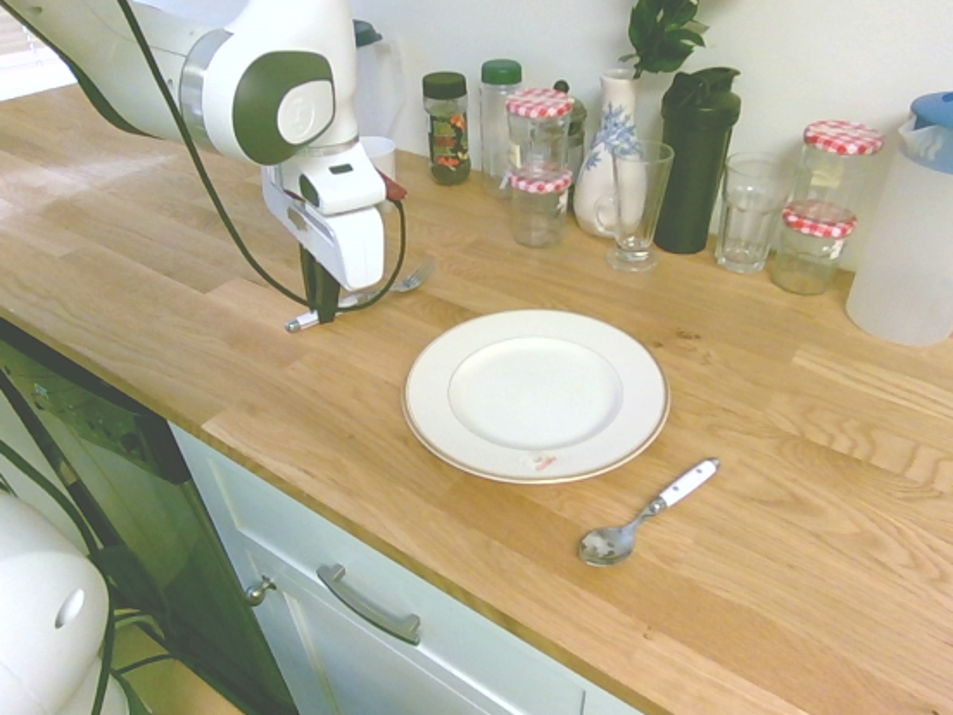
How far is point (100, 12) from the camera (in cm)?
48.0
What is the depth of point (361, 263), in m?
0.634
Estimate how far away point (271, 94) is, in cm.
49.5
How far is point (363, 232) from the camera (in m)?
0.622
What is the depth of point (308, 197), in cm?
61.0
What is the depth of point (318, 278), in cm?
71.7
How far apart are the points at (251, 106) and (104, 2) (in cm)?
12.1
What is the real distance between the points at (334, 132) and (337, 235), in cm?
9.1
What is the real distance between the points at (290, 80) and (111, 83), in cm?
13.5
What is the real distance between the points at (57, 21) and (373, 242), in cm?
27.3
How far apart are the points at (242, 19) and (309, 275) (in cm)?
27.6
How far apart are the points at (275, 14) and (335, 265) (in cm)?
21.6
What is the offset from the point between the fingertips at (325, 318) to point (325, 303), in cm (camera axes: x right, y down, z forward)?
0.8, -1.5, -3.0
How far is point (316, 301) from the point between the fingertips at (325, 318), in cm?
3.5
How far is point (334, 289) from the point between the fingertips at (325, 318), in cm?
5.1
